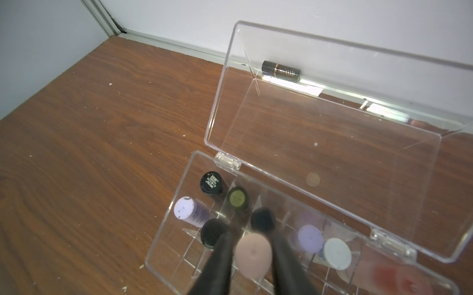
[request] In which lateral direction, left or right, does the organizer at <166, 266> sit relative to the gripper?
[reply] My answer: left.
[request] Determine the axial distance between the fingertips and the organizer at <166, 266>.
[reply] Roughly 2.0 inches ahead of the tips.
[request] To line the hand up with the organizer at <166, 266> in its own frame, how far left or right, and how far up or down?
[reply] Move 3.6 inches left and 4.5 inches down.
